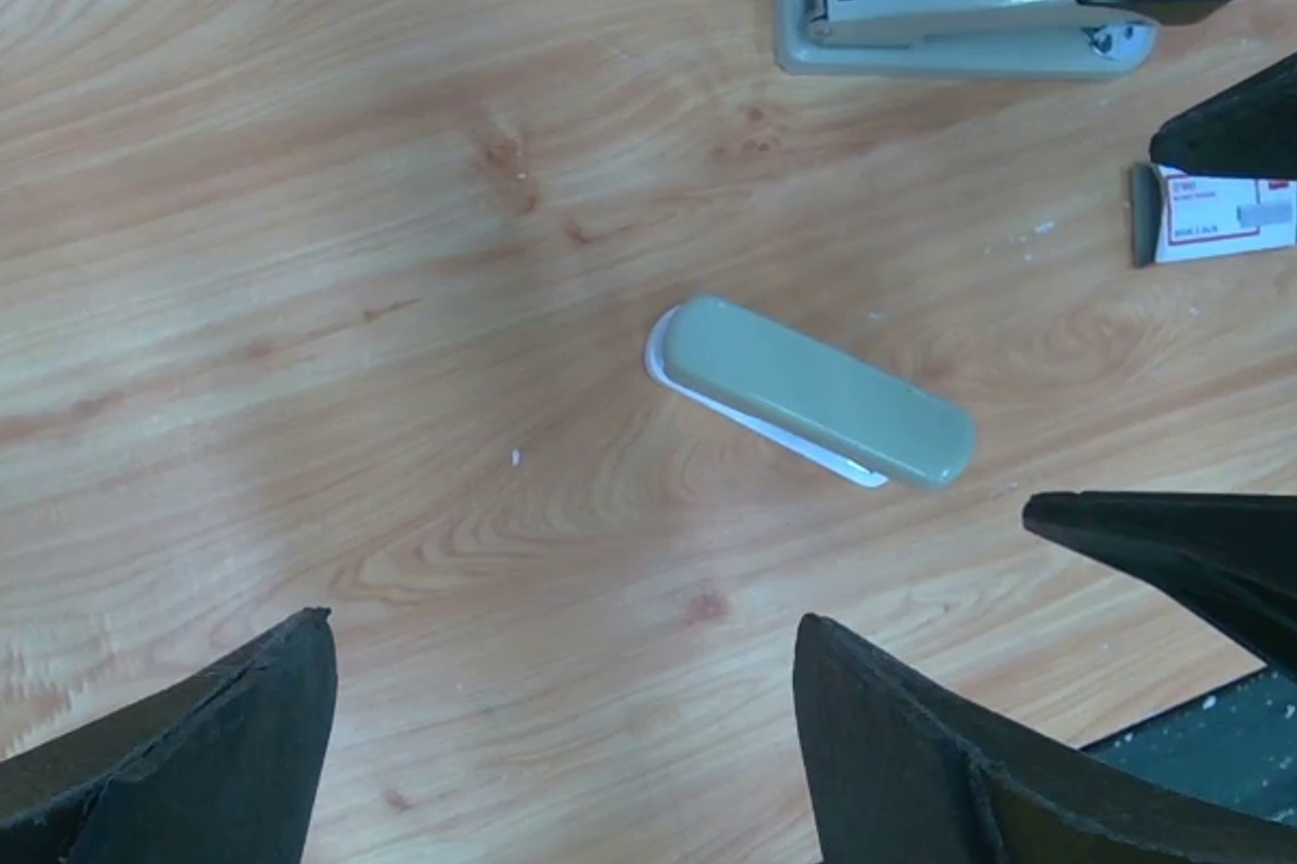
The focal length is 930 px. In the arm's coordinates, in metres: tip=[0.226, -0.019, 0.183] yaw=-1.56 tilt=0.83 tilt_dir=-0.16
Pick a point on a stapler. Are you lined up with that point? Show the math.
Stapler: pixel (1020, 46)
Spot straight below the gripper: (469, 534)
Error right in the image ≈ 0.200 m
Error up in the image ≈ 0.180 m
Image right, in the arm's axes = (cos(yaw), sin(yaw)) = (cos(-1.56), sin(-1.56)) = (0.011, -1.000)
Image up, in the arm's axes = (-sin(yaw), cos(yaw)) = (1.000, 0.011)
Move = error right * image right + error up * image up = 0.200 * (0.011, -1.000) + 0.180 * (1.000, 0.011) = (0.182, -0.198) m
Target = tip + move = (0.226, -0.019) + (0.182, -0.198) = (0.408, -0.217) m
Length of the move = sqrt(0.182^2 + (-0.198)^2) = 0.269 m
Lined up (within 0.02 m)? 0.269 >= 0.02, so no
